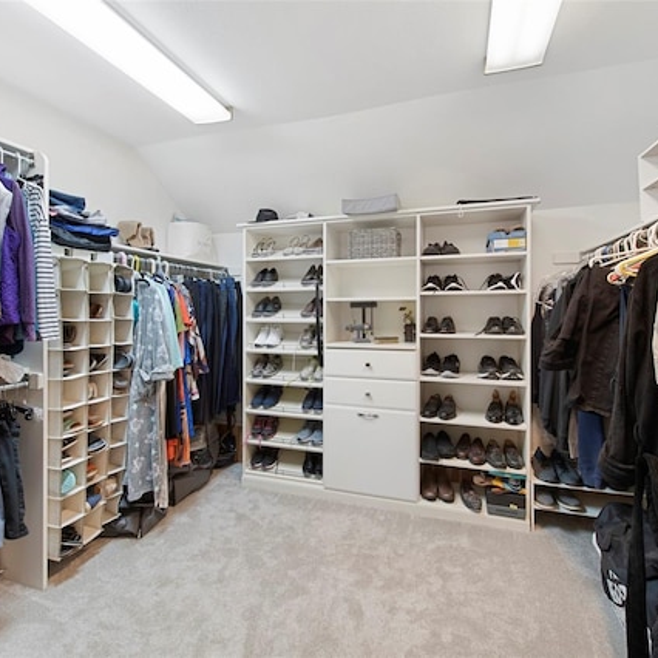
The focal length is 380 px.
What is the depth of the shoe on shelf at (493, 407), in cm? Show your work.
Edge pixels: (497, 390), (493, 423)
Physical size across the line of sight ≈ 21.7 cm
Apparent size = √((497 - 493)² + (423 - 390)²) = 33 px
Distance = focal length × physical size / apparent size = 380 × 21.7 / 33 = 249.9 cm
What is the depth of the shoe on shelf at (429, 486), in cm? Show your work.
Edge pixels: (429, 466), (428, 501)
Physical size across the line of sight ≈ 24.0 cm
Apparent size = √((429 - 428)² + (501 - 466)²) = 35 px
Distance = focal length × physical size / apparent size = 380 × 24.0 / 35 = 260.6 cm
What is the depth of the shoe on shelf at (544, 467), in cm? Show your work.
Edge pixels: (538, 448), (548, 483)
Physical size across the line of sight ≈ 22.3 cm
Apparent size = √((548 - 538)² + (483 - 448)²) = 36 px
Distance = focal length × physical size / apparent size = 380 × 22.3 / 36 = 235.4 cm
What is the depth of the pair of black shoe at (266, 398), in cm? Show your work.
Edge pixels: (252, 397), (281, 397)
Physical size across the line of sight ≈ 22.2 cm
Apparent size = 281 - 252 = 29 px
Distance = focal length × physical size / apparent size = 380 × 22.2 / 29 = 290.9 cm
